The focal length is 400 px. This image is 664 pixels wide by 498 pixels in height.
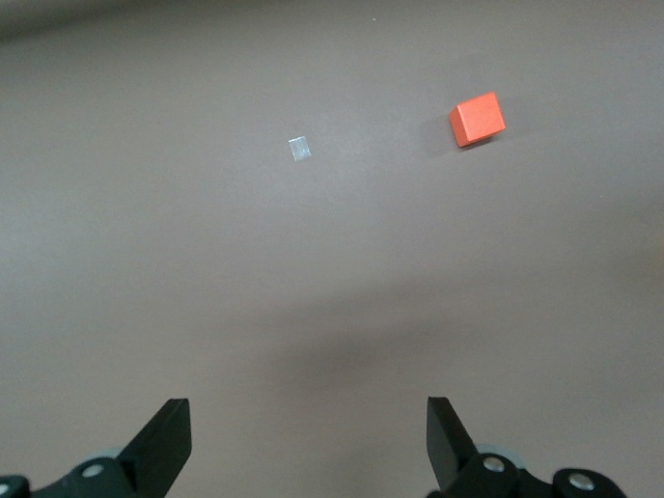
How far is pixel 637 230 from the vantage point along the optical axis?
559 mm

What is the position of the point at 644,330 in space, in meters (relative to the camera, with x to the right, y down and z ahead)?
(0.444, 0.111, 0.572)

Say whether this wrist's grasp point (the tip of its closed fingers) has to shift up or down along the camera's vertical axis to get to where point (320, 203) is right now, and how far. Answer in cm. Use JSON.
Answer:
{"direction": "up", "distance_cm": 13.3}

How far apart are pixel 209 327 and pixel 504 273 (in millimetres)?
437

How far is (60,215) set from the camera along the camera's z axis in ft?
1.924

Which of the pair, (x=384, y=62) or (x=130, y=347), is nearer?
(x=384, y=62)

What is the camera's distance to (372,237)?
57.4 cm

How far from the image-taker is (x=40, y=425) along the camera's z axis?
62.0cm

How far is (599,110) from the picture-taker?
0.546m

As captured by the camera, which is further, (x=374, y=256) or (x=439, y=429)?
(x=374, y=256)

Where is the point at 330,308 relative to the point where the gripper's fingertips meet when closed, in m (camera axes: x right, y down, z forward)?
(0.003, 0.018, 0.421)

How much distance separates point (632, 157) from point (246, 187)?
0.539 meters

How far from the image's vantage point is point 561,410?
58.7cm

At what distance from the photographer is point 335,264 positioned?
0.579 m

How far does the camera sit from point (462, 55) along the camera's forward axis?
54.6 cm

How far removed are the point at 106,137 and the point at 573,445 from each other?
0.819 metres

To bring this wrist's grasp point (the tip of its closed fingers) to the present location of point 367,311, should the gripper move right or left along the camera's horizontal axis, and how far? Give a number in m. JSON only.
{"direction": "right", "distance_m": 0.057}

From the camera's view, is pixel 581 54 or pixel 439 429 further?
pixel 581 54

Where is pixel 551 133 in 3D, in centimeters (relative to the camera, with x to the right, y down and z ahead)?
(29.9, -16.6, 55.2)

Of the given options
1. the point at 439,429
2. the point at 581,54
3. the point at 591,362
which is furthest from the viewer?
the point at 591,362

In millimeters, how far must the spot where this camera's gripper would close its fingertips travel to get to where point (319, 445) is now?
498

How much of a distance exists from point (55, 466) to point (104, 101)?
1.852 ft

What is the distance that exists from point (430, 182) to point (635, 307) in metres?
0.346

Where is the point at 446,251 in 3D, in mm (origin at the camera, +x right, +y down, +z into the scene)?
(158, -3, 572)

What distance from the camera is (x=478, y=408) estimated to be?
0.591 m

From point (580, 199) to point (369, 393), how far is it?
409 mm

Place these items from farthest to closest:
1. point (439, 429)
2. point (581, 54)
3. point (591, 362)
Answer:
point (591, 362)
point (581, 54)
point (439, 429)
